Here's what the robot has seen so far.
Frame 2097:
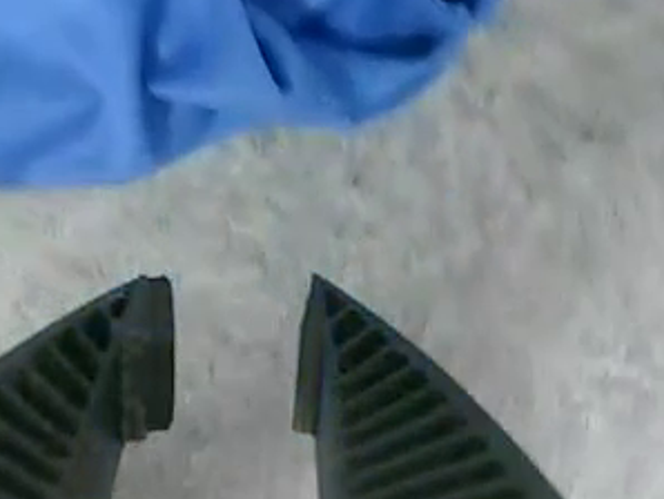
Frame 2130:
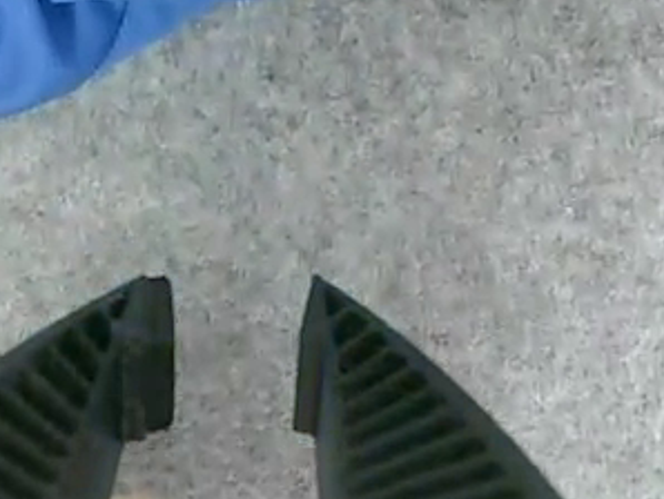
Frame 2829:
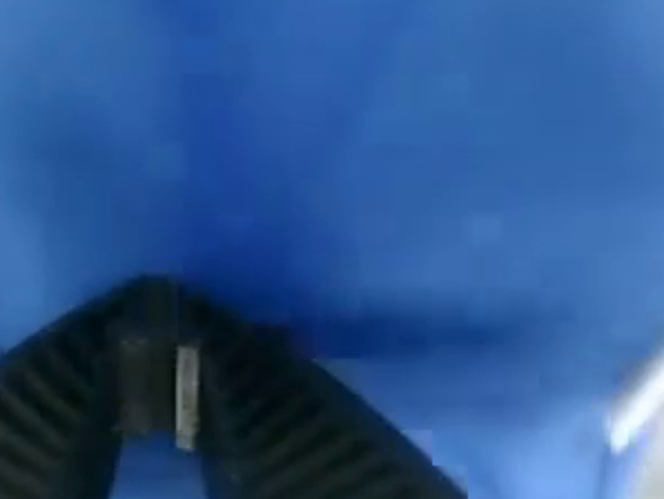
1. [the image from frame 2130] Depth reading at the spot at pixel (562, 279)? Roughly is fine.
27 cm.
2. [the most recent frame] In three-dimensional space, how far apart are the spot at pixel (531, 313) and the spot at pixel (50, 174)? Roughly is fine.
6 cm.
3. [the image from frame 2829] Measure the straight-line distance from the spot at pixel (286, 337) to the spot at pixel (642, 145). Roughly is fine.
5 cm.
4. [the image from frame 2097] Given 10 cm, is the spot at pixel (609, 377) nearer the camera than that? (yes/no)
No.
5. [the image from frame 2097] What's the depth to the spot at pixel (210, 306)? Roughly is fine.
25 cm.
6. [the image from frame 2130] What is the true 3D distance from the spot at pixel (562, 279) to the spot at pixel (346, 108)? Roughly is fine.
7 cm.
